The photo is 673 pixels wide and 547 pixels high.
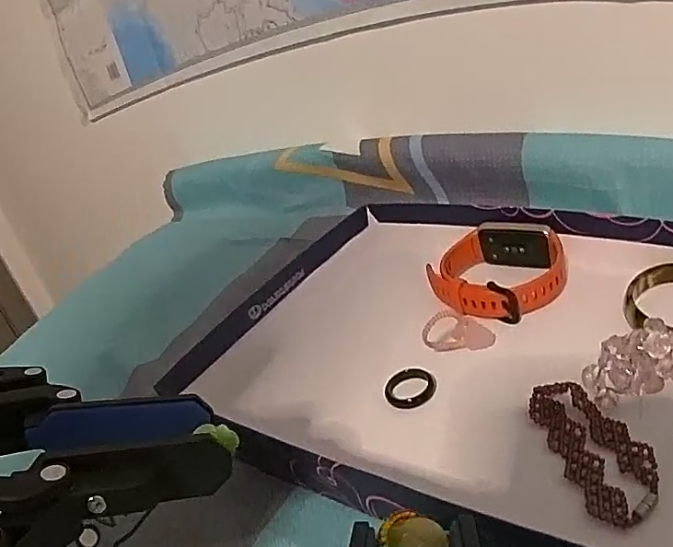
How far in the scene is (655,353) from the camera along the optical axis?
0.191 m

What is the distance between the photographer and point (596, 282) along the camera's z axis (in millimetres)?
267

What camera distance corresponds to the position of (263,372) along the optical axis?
0.933ft

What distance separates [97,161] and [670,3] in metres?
0.761

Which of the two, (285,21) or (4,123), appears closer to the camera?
(285,21)

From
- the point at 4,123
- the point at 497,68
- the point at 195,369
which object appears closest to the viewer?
the point at 195,369

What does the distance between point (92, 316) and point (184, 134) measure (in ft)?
0.833

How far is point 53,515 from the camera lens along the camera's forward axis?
4.82 inches

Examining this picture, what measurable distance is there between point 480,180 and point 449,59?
9.2 centimetres

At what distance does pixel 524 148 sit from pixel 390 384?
0.677 feet

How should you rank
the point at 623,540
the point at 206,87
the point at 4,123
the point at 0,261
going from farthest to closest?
the point at 0,261 > the point at 4,123 > the point at 206,87 > the point at 623,540

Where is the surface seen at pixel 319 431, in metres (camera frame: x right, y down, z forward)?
(-0.008, 0.068, 0.239)

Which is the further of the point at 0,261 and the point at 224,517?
the point at 0,261

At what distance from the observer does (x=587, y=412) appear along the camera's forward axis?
0.637 ft

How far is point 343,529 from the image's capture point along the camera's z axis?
0.191 m

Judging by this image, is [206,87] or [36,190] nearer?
[206,87]

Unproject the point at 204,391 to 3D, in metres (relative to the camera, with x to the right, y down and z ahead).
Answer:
(-0.069, 0.059, 0.283)

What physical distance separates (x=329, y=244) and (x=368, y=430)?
0.156 metres

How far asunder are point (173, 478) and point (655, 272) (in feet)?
0.770

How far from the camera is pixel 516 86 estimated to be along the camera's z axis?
362 millimetres

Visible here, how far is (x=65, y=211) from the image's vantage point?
3.207ft

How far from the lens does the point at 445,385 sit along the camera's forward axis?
239 millimetres

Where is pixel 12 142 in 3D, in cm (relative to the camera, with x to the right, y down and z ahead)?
(-64.9, -29.5, 98.7)
